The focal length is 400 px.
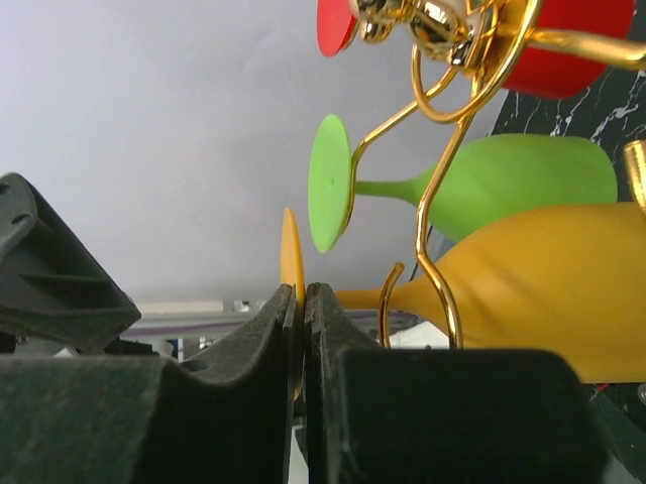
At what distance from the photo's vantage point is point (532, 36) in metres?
0.10

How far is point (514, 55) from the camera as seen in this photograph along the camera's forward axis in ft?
0.35

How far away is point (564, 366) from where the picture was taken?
33mm

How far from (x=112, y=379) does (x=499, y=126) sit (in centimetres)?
57.5

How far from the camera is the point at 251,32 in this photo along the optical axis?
0.45 meters

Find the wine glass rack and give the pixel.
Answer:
[434,252]

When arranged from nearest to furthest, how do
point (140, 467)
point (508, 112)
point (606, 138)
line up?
1. point (140, 467)
2. point (606, 138)
3. point (508, 112)

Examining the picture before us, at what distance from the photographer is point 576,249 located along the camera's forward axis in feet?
0.46

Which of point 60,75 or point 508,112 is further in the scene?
point 508,112

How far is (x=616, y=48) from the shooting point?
71mm

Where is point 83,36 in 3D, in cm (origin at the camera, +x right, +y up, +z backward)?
(-25.5, 22.1, -41.6)

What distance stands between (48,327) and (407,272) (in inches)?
25.55

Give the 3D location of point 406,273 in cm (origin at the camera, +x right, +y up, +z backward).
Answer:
(15.2, -5.1, -73.1)

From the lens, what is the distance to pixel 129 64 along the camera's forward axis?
43.9 cm

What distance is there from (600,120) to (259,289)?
1.689 feet

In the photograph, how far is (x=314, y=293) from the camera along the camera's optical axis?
131mm

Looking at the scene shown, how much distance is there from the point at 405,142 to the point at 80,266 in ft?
1.56
